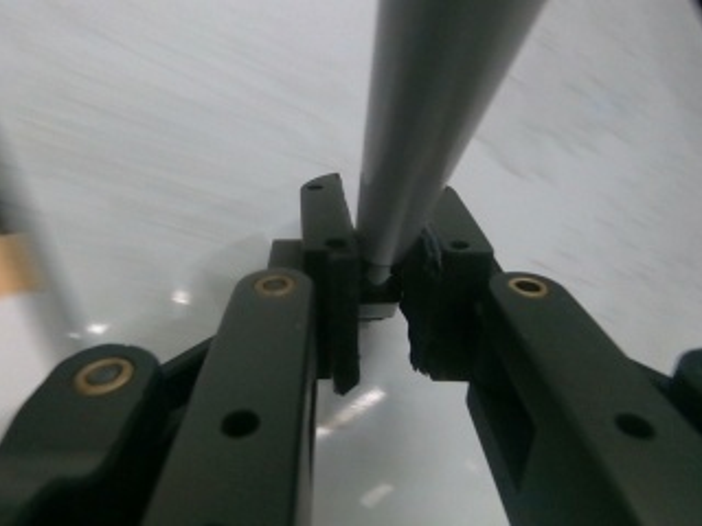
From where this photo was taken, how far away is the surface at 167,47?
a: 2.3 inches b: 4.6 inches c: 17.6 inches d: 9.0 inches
b: 4.6 inches

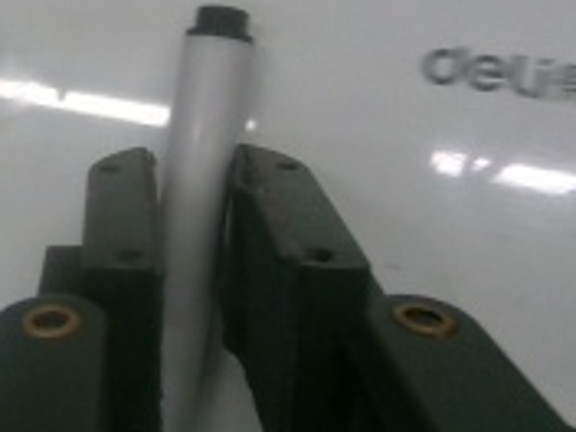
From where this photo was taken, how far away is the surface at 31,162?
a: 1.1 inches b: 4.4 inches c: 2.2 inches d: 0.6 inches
b: 4.4 inches

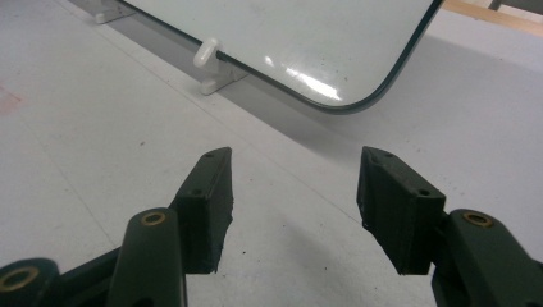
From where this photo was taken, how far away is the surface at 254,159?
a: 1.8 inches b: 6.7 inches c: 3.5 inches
b: 6.7 inches

